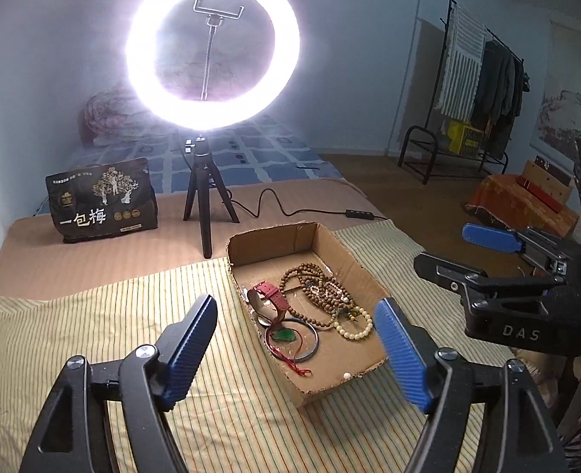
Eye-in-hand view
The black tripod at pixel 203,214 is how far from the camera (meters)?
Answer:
0.429 meters.
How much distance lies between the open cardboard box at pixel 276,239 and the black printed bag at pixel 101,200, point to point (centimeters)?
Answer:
34.8 centimeters.
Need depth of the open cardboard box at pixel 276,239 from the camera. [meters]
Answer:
0.429 meters.
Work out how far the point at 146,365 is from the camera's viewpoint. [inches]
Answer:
2.5 inches.
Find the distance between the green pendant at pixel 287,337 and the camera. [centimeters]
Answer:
32.4 centimeters.
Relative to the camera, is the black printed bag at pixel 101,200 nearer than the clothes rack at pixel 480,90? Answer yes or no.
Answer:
Yes.
